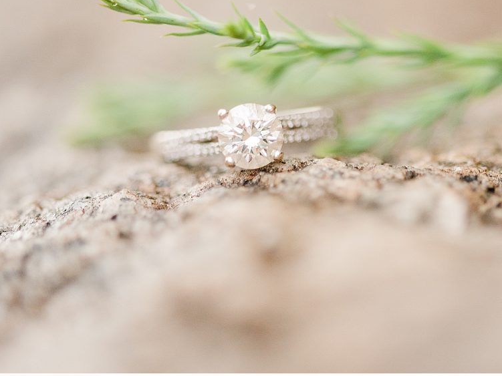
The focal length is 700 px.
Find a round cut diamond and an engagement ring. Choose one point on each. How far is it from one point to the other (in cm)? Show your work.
Round cut diamond: pixel (250, 136), depth ≈ 7.4 cm
Engagement ring: pixel (248, 135), depth ≈ 7.5 cm
Gap in the image plane ≈ 0.0 cm
Depth gap = 7.5 − 7.4 = 0.1 cm
Distance = √(gap in the image plane² + depth gap²) = √(0.0² + 0.1²) = 0.1 cm
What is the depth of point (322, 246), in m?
0.056
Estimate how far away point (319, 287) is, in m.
0.054
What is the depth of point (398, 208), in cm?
5.9
